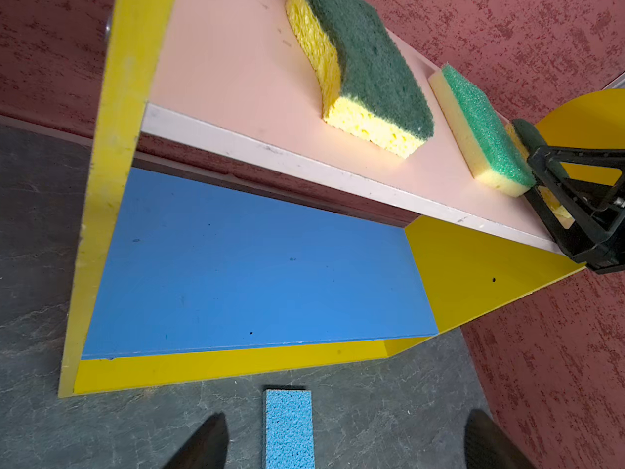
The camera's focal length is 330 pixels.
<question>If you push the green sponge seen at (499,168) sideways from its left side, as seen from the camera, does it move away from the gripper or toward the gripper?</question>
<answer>away from the gripper</answer>
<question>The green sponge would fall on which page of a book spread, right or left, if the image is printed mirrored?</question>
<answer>left</answer>
